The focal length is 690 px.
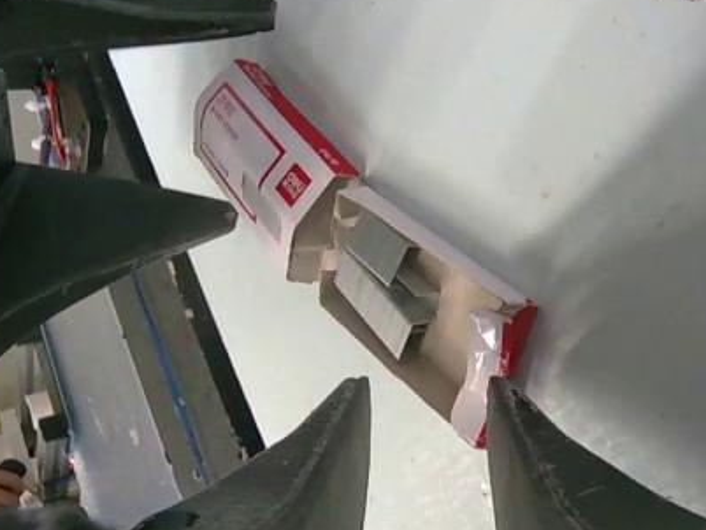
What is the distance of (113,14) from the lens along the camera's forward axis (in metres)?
0.178

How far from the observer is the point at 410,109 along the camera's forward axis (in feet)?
0.579

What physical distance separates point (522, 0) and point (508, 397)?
80 mm

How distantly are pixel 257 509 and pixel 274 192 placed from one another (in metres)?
0.142

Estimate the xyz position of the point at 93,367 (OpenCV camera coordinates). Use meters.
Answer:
(-0.207, 0.084, 0.575)

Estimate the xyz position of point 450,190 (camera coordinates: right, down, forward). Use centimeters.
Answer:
(2.4, -1.8, 16.7)

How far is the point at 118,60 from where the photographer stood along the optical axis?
0.382 meters

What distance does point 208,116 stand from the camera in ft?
0.784

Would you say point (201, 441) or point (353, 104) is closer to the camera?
point (353, 104)

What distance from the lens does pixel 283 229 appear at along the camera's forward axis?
20.7 cm

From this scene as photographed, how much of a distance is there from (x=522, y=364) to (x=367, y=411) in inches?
1.51

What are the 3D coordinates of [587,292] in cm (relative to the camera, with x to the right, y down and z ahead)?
(4.7, 0.5, 13.5)

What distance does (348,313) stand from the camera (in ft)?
0.671

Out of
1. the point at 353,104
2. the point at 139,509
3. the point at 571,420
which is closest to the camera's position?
the point at 571,420

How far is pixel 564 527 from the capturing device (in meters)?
0.067

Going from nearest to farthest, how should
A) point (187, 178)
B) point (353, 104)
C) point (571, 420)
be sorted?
point (571, 420), point (353, 104), point (187, 178)

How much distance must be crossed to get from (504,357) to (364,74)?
0.289ft

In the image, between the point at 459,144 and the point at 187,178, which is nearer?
the point at 459,144

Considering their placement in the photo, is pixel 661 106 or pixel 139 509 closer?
pixel 661 106

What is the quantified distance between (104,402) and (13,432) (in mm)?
550

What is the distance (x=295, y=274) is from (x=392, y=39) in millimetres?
74

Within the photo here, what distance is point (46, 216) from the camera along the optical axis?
25.9cm

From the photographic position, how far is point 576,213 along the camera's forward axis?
134 millimetres
